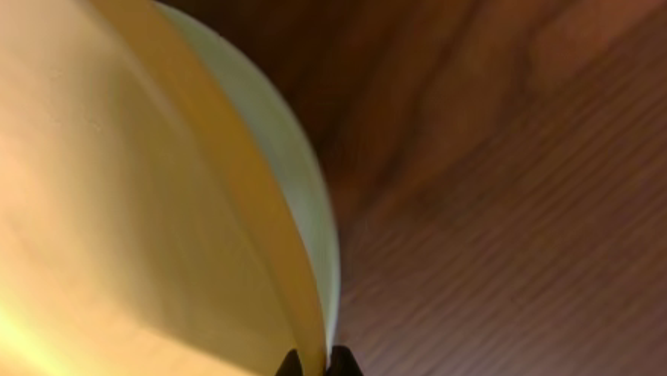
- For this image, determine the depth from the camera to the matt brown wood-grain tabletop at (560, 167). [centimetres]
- approx. 15.5 cm
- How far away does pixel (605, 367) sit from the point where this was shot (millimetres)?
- approx. 153 mm
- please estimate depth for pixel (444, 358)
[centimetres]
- approx. 15.8 cm
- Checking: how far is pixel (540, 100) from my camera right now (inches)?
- approx. 6.2 in
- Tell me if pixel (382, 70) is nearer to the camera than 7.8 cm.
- no
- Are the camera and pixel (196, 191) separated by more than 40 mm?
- yes
